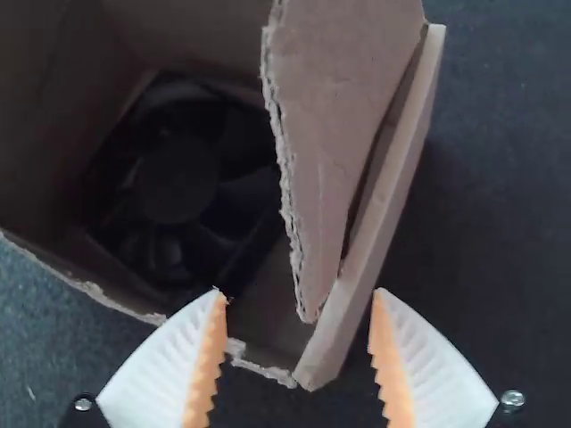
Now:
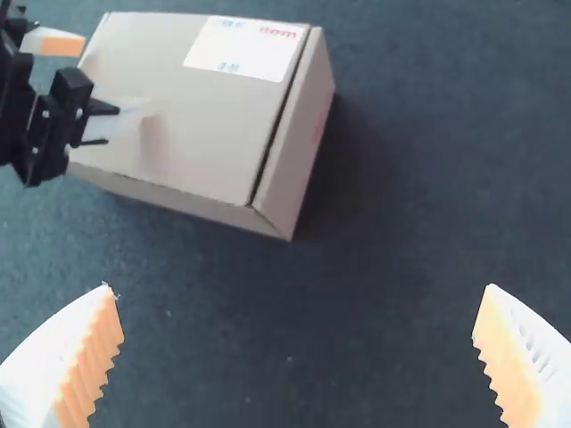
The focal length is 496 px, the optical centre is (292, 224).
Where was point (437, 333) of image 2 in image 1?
out of view
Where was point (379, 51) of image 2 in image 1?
[491, 77]
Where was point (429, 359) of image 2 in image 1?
out of view
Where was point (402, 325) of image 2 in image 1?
out of view
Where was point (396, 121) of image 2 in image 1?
[517, 193]
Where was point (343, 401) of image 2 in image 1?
out of view
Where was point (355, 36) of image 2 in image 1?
[455, 49]
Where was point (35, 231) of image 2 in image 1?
out of view
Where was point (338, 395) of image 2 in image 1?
out of view
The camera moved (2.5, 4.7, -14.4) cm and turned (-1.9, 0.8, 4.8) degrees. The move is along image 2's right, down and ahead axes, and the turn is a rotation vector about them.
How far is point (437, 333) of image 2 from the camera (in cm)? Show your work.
Same point in image 1: out of view, so can't triangulate
Depth ≈ 31.8 cm
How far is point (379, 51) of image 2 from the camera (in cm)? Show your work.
Same point in image 1: (491, 77)
Lens distortion: too large to triangulate
Depth ≈ 37.7 cm
